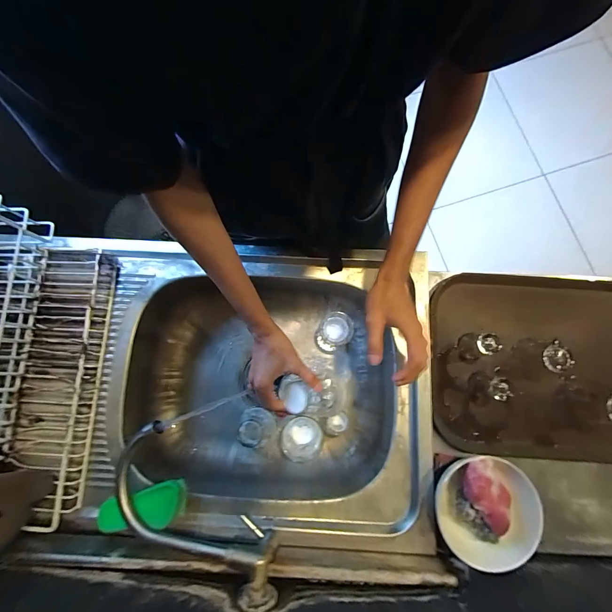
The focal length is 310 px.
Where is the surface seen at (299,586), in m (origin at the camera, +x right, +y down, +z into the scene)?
(-0.009, 0.365, 0.403)

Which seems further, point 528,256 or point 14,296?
point 528,256

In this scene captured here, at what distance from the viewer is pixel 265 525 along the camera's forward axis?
19.04 inches

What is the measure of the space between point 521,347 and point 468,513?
28.3cm

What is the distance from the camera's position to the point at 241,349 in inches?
26.18

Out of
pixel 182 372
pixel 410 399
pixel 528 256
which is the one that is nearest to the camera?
pixel 410 399

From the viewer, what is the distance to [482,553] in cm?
44.9

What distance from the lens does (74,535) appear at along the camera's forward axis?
46.1 cm

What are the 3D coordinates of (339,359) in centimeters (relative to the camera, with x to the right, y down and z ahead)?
(7.1, 11.4, 66.0)

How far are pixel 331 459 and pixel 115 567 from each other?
370mm

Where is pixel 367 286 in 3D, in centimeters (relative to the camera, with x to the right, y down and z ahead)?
(11.3, -3.6, 56.9)

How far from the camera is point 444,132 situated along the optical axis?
357 millimetres

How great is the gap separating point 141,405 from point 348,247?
476 millimetres

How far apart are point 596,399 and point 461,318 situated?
0.791 feet

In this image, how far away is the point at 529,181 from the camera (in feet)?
5.021

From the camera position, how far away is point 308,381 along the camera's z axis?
0.458m

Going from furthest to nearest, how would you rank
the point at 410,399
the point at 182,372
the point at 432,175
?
the point at 182,372
the point at 410,399
the point at 432,175

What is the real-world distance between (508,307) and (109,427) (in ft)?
2.393

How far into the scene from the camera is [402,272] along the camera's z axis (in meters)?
0.415

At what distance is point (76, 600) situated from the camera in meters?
0.382

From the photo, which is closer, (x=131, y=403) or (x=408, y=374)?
(x=408, y=374)

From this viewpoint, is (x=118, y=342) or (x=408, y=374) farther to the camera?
(x=118, y=342)

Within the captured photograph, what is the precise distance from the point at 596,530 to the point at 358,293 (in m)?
0.550
